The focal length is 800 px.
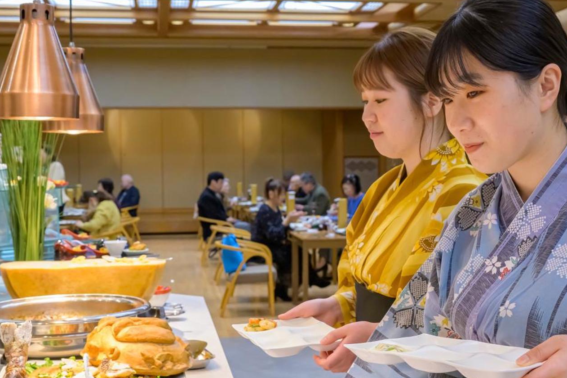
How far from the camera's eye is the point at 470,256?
1.28 metres

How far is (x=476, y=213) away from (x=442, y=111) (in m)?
0.52

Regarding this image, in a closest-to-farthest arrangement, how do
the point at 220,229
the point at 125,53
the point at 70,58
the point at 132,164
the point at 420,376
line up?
the point at 420,376
the point at 70,58
the point at 220,229
the point at 125,53
the point at 132,164

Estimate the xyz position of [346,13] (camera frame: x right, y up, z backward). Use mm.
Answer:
(913, 2542, -11722)

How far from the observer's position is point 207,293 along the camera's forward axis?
8684 mm

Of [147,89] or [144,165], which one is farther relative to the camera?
[144,165]

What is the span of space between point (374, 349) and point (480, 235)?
0.96 feet

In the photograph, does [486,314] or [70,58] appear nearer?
[486,314]

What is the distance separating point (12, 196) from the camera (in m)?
3.40

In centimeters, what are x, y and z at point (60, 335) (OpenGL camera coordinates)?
(-60, -39, -217)

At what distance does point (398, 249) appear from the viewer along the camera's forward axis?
170 centimetres

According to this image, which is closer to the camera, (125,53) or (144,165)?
(125,53)

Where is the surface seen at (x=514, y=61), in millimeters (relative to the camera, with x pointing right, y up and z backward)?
(334, 184, -1154)

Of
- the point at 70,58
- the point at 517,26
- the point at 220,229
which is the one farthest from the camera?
the point at 220,229

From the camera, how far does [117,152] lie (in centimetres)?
1704

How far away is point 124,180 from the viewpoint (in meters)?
15.2

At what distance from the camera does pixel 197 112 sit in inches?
686

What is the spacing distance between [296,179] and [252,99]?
6.06 feet

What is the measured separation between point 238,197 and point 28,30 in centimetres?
1275

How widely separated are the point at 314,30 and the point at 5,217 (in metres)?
9.41

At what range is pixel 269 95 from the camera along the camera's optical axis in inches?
552

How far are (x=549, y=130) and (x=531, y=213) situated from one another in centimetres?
13

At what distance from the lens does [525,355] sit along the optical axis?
100 centimetres
